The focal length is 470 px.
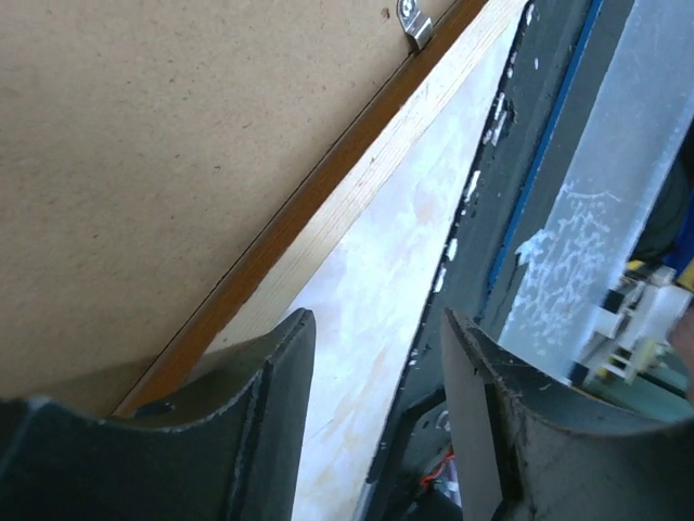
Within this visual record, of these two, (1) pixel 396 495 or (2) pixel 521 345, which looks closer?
(1) pixel 396 495

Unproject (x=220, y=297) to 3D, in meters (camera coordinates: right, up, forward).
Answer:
(-0.034, -0.010, 0.128)

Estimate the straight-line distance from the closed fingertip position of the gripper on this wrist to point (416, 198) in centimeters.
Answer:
6.1

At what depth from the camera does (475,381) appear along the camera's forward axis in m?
0.099

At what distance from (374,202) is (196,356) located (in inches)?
3.13

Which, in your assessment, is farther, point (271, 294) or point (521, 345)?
point (521, 345)

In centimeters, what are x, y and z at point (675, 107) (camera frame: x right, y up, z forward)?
(35.5, 16.5, 48.0)

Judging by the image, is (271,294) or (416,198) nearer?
(271,294)

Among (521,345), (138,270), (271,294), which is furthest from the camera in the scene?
(521,345)

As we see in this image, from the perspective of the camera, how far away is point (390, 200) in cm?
17.4

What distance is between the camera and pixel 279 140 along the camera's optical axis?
0.122 m

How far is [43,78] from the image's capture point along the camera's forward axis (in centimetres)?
8.1

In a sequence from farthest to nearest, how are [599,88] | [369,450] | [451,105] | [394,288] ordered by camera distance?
[599,88] → [369,450] → [394,288] → [451,105]

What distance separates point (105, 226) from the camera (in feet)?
0.326

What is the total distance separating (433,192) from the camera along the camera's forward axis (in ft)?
0.635

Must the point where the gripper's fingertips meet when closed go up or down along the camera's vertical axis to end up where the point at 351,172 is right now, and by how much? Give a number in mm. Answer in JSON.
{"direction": "up", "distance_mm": 45}

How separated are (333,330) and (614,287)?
617mm

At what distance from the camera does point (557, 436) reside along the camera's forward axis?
5.4 centimetres

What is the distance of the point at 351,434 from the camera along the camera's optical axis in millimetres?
229

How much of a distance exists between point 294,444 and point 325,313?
0.194 ft

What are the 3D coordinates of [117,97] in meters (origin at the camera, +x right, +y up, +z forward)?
(-0.043, 0.031, 0.090)

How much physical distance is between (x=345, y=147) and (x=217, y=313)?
2.38 inches

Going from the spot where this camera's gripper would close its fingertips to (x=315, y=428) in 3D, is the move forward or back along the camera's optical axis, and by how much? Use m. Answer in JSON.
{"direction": "forward", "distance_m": 0.051}

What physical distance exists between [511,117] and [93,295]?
190 millimetres

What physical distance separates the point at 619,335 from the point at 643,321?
45 mm

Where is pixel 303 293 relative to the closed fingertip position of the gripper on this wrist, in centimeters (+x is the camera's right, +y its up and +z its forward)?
(-2.4, 0.8, 0.9)

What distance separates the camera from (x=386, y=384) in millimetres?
235
